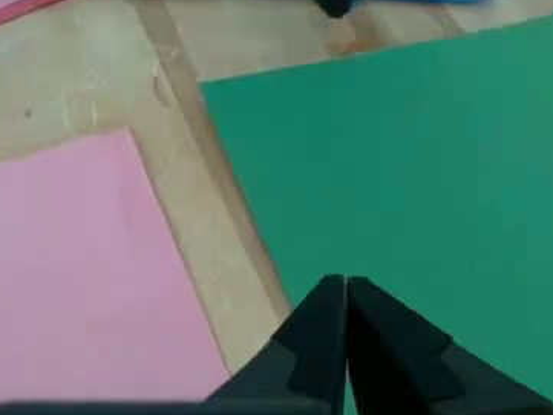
The real-world distance between the surface at (288, 221) and the surface at (486, 86) is approximately 143 millimeters.
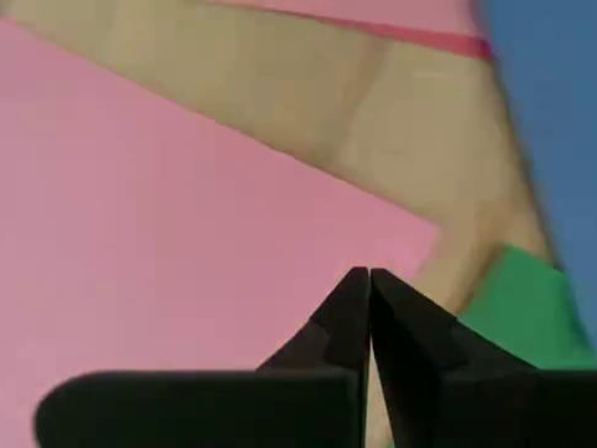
The real-world distance between the surface at (370, 148) and the surface at (545, 148) is approximately 97 millimeters.
